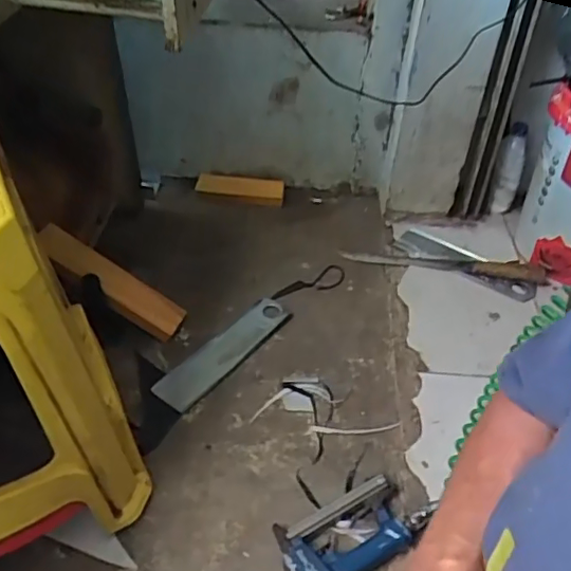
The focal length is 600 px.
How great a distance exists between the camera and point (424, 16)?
122.1 centimetres

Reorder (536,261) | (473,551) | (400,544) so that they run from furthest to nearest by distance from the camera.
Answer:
(536,261) → (400,544) → (473,551)

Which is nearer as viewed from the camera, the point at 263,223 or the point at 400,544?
the point at 400,544

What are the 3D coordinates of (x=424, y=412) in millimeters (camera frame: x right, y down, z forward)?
(233, 213, 1003)

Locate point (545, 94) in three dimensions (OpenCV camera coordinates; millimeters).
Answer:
(569, -418, 1314)

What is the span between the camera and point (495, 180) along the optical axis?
1411 millimetres

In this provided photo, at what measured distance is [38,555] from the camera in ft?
2.585

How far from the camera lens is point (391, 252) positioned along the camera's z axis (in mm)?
1336

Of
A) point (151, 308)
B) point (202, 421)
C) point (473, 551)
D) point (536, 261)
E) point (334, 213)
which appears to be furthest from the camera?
point (334, 213)

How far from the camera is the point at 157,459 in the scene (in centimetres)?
89.7

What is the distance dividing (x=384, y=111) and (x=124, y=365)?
80.0cm

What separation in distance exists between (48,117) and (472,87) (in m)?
0.869

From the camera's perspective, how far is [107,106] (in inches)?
42.99

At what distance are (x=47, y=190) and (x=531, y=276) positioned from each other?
96.9cm

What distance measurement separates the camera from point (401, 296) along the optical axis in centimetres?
122.2

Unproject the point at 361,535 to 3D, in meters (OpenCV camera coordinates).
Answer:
(0.106, 0.351, 0.841)

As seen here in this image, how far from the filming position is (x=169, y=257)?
49.05 inches

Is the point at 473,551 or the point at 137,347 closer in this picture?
the point at 473,551

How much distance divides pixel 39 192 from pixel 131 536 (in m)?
0.588

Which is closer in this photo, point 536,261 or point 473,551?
point 473,551

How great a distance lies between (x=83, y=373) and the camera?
706mm

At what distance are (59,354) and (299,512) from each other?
432mm

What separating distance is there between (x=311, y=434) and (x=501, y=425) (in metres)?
0.568
